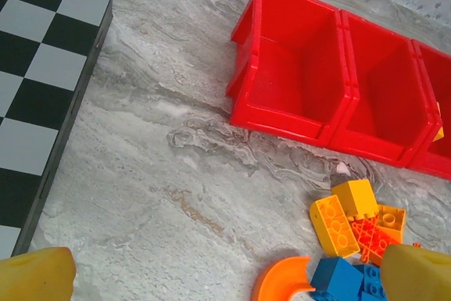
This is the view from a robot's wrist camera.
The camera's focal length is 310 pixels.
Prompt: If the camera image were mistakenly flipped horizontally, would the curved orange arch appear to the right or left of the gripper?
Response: left

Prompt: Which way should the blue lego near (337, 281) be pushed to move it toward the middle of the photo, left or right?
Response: left

